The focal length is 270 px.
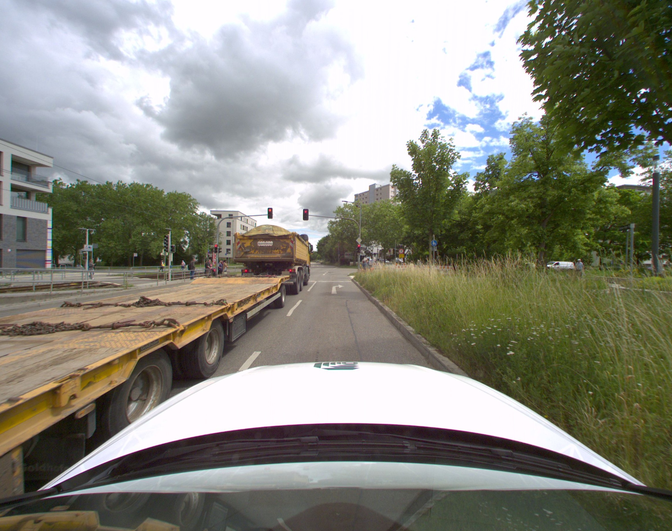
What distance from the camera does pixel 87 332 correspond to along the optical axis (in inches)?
93.7

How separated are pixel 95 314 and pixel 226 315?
57.6 inches

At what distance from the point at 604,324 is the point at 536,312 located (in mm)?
803

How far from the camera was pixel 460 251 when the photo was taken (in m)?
26.7

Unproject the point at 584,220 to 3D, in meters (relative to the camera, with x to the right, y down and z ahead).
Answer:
(14.99, -2.71, 16.43)

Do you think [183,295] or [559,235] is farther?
[559,235]

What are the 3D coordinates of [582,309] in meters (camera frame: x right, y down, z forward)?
(4.14, 0.73, 4.61)

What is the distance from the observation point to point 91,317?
9.97 feet

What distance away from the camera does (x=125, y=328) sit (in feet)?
8.42

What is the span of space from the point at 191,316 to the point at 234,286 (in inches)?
148

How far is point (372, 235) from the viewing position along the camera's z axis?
5835 cm

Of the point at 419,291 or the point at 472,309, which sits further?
the point at 419,291

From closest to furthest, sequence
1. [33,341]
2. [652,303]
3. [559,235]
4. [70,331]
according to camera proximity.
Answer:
[33,341]
[70,331]
[652,303]
[559,235]

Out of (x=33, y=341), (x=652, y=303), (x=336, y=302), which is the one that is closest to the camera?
(x=33, y=341)

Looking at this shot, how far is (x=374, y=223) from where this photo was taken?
66391mm

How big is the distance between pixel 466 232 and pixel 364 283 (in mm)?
17894

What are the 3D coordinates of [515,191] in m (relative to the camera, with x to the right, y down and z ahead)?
(12.31, -5.05, 18.55)

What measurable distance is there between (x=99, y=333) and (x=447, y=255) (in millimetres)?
34076

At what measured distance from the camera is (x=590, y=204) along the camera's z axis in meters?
16.1

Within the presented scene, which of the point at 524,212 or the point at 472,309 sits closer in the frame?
the point at 472,309

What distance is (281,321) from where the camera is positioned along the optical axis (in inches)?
268

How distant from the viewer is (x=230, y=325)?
14.0ft

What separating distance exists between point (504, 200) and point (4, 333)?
71.2ft
